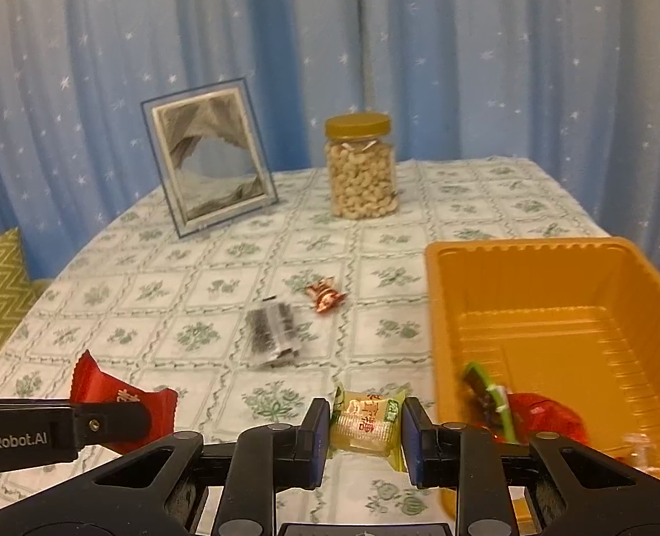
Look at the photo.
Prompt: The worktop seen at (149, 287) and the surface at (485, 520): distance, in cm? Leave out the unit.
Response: 52.9

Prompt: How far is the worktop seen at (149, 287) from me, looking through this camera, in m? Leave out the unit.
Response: 0.516

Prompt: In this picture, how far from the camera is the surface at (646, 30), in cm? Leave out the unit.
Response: 60.0

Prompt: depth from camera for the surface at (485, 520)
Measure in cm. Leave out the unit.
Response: 5.4

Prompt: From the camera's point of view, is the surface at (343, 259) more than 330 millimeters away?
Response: Yes.

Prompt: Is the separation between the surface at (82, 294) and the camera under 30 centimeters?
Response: No.

